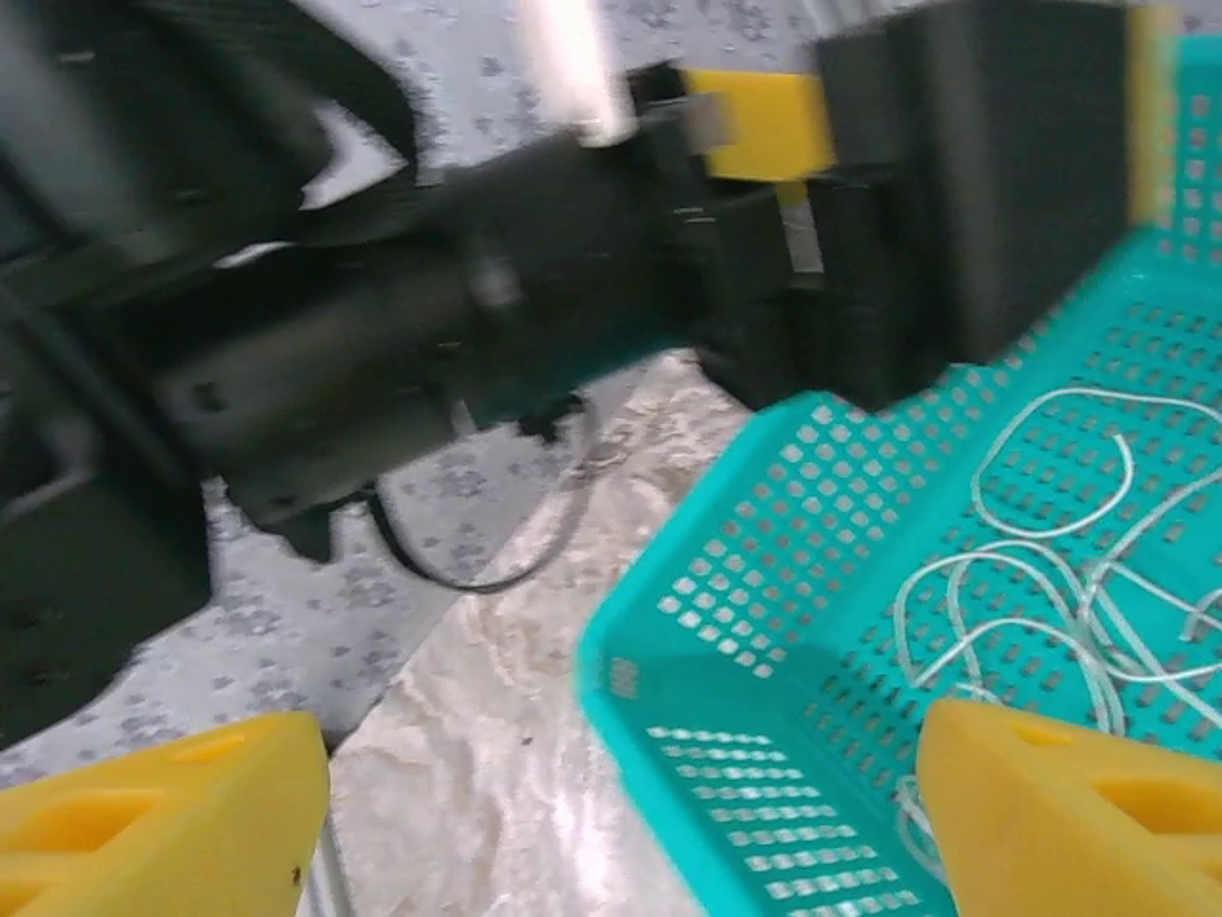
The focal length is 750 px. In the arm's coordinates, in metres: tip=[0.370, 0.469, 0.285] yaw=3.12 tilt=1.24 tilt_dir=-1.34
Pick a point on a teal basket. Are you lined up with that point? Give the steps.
Teal basket: at (749, 698)
Spot straight below the gripper: below the image
Error right in the image ≈ -0.094 m
Error up in the image ≈ 0.109 m
Image right, in the arm's axes = (cos(yaw), sin(yaw)) = (cos(3.12), sin(3.12)) = (-1.000, 0.022)
Image up, in the arm's axes = (-sin(yaw), cos(yaw)) = (-0.022, -1.000)
Move = error right × image right + error up × image up = -0.094 × (-1.000, 0.022) + 0.109 × (-0.022, -1.000) = (0.092, -0.111) m
New position = tip + move = (0.370, 0.469) + (0.092, -0.111) = (0.462, 0.358) m
Length of the move = √(0.092² + (-0.111)²) = 0.144 m
Lined up (within 0.02 m)? 0.144 ≥ 0.02, so no
